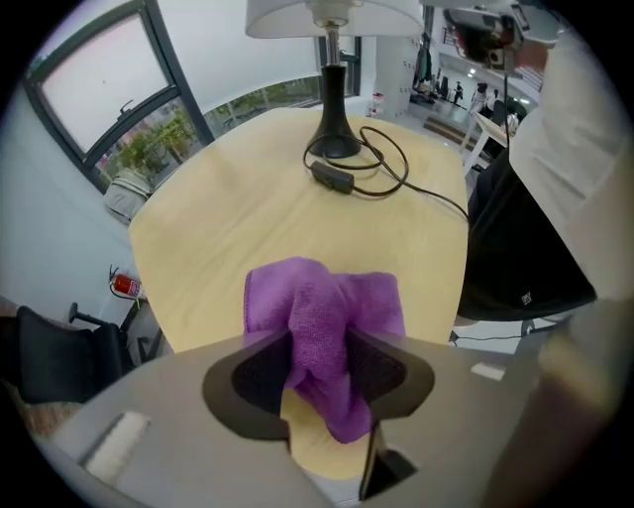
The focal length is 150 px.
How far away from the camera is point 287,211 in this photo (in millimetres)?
168

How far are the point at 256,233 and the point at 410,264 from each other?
163mm

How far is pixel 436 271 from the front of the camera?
122 millimetres

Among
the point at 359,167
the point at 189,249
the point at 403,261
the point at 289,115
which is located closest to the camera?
the point at 403,261

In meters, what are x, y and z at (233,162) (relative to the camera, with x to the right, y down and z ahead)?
(-0.161, -0.176, 0.242)

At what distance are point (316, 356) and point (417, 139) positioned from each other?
0.43 meters

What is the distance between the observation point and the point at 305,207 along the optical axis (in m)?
0.17

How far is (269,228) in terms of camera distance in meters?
0.16

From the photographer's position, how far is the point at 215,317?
120mm

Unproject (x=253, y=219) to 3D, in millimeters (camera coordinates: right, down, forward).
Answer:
(-75, -39, 168)

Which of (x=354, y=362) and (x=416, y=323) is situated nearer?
(x=354, y=362)

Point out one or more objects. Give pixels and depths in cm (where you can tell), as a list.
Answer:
- table (248,198): 18.6 cm
- purple cloth (370,297)

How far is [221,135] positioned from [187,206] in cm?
150.9

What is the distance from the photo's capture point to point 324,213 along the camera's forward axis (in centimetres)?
16.2

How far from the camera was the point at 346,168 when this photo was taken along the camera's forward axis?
19.2 centimetres

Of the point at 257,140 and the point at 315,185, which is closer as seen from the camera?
the point at 315,185

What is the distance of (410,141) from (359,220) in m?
0.27

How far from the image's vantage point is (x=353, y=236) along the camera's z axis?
14.5cm
